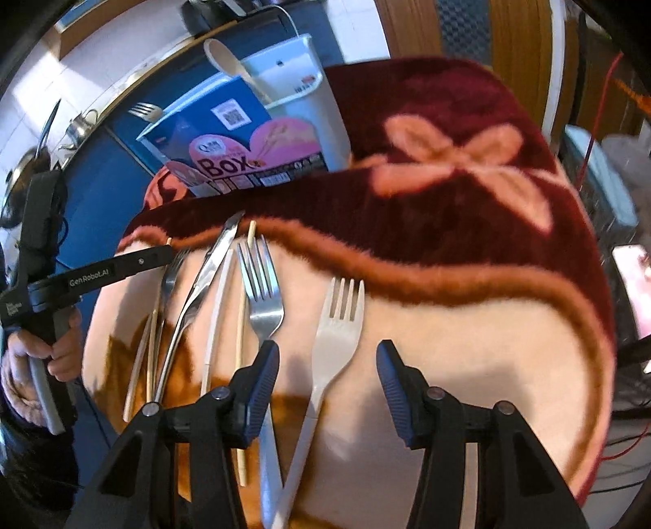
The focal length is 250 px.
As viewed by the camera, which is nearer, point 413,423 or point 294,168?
point 413,423

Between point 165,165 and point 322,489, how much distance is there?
0.30 meters

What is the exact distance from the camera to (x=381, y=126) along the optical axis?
0.21m

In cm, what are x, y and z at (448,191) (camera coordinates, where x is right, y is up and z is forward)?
(8.4, 6.3, 14.9)

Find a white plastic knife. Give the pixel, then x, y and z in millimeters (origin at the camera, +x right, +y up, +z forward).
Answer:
[217, 309], at (-78, -19, 167)

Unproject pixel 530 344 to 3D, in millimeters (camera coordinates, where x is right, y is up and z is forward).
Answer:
(110, -33, 98)

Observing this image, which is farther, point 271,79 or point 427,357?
point 271,79

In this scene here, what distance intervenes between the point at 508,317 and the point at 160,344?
25.8 cm

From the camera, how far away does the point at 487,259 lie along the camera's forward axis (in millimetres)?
124

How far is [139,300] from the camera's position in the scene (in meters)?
0.22

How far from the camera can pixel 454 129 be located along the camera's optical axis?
180mm

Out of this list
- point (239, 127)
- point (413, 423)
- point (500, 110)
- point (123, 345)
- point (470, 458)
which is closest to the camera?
point (413, 423)

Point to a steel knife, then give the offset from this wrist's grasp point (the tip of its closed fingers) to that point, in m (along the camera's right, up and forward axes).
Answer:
[203, 277], offset (-0.101, 0.041, 0.056)

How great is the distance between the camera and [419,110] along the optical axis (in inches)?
7.80

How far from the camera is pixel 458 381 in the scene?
10.6 cm

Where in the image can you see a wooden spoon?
[231, 65]

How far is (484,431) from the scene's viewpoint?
0.06 meters

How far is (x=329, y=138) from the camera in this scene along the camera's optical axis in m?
0.17

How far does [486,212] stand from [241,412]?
0.17 meters

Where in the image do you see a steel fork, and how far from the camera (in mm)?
[260, 285], 161 mm

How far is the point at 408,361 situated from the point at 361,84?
0.34 meters

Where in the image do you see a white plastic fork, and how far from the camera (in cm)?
(337, 330), 13.7 cm
